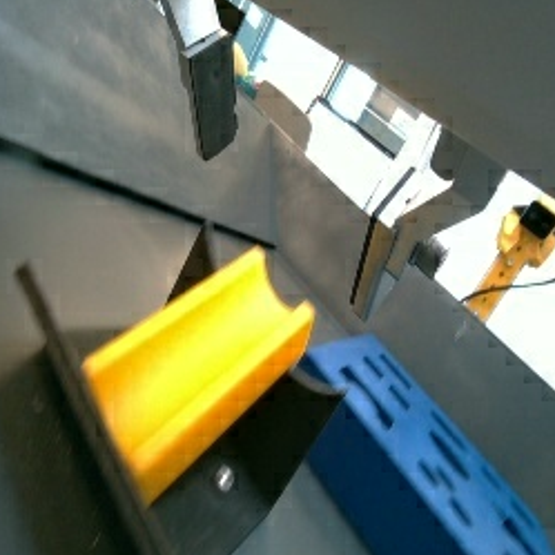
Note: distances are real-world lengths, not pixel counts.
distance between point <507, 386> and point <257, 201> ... 44.9cm.
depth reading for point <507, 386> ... 51.4cm.
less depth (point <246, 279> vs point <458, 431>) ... Point <246, 279>.
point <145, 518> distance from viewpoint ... 10.9cm.
